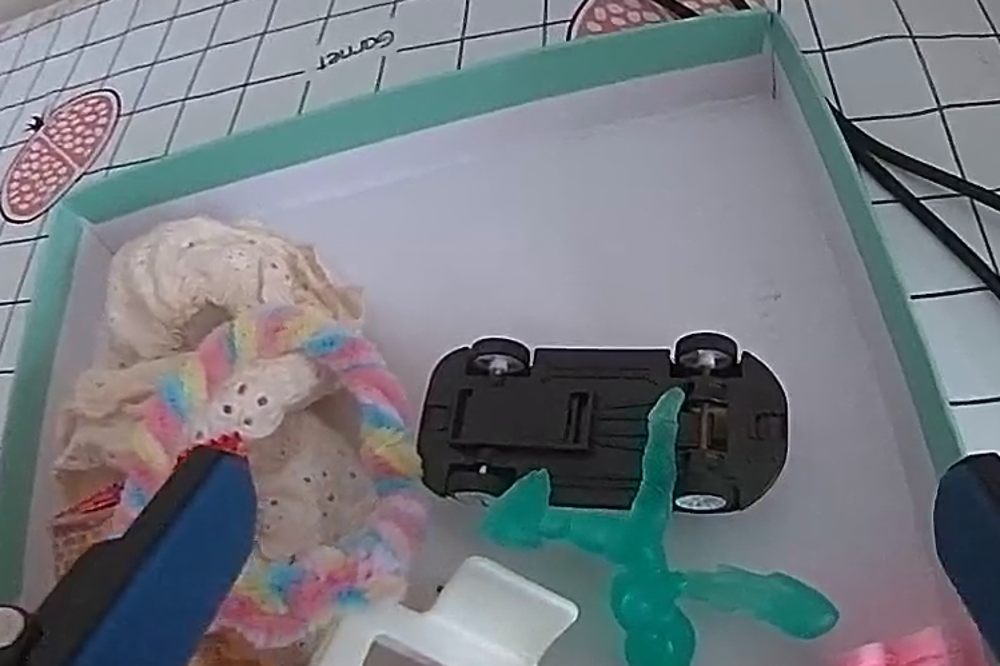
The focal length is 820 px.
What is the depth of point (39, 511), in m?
0.181
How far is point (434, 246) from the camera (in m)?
0.222
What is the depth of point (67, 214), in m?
0.227
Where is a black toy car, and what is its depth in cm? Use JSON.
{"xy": [509, 407], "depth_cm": 16.3}
